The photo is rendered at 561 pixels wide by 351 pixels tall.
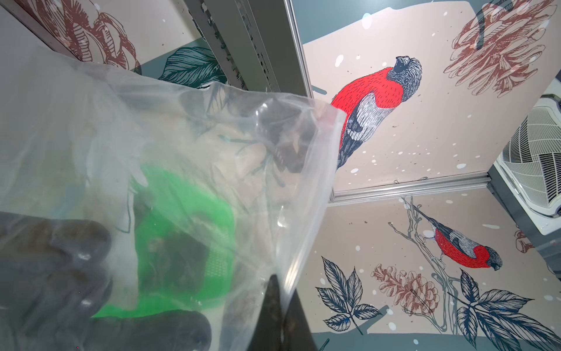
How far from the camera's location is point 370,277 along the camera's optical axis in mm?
630

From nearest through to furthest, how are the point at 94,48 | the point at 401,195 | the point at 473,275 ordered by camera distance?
1. the point at 94,48
2. the point at 473,275
3. the point at 401,195

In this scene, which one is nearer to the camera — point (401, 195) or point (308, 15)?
point (308, 15)

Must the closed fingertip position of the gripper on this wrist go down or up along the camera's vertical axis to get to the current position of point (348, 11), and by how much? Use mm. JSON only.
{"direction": "up", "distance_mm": 318}

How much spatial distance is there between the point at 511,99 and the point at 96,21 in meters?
0.91

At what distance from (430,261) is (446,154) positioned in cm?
31.7

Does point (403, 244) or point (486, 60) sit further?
point (403, 244)

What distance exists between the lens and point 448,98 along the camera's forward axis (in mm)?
483

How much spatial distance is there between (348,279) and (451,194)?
0.46 m

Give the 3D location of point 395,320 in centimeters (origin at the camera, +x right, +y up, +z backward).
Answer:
(32.4, -39.0, -55.0)

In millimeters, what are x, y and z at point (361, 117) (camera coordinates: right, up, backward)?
(223, 138, -533)

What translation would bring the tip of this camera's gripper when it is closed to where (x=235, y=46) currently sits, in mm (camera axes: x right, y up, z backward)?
(-52, 190, -140)

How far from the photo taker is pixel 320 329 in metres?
0.60

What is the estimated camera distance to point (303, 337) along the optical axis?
0.06 m

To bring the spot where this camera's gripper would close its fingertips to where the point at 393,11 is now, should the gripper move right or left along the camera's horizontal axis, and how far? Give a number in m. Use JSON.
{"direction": "right", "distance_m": 0.205}

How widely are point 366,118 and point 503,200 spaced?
1.765 ft

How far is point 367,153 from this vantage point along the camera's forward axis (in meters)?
0.64

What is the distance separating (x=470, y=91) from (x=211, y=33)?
1.919 ft

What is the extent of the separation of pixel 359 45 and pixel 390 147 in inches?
13.20

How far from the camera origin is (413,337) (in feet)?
1.70

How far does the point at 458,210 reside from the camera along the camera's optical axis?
0.66 metres

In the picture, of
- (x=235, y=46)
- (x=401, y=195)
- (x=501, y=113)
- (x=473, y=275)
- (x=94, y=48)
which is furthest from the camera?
(x=401, y=195)

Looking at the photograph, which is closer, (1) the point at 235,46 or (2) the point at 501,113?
(1) the point at 235,46

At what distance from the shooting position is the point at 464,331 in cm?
49.1

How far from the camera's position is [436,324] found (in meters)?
0.52

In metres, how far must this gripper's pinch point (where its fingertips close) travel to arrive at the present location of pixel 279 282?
0.01

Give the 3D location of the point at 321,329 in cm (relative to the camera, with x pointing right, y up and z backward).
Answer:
(13.0, -45.0, -60.1)
